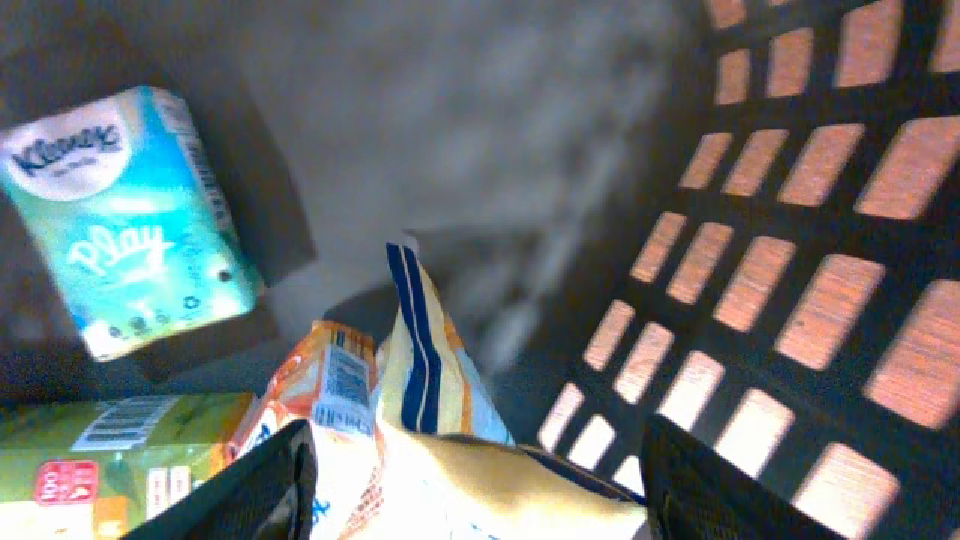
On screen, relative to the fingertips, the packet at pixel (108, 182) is higher.
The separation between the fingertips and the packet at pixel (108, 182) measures 14.2 cm.
